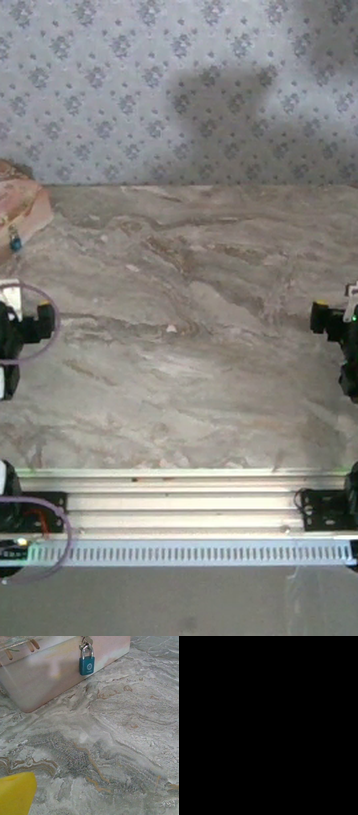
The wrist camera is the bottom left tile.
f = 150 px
forward fingertip travel left to the metal fitting near (85, 642): 6.7 in
the padlock near (86, 664) left/right from fingers: 1.1 in to the left
lateral and vertical TCP move to the metal fitting near (85, 642): 1.1 in to the left / 3.4 in up
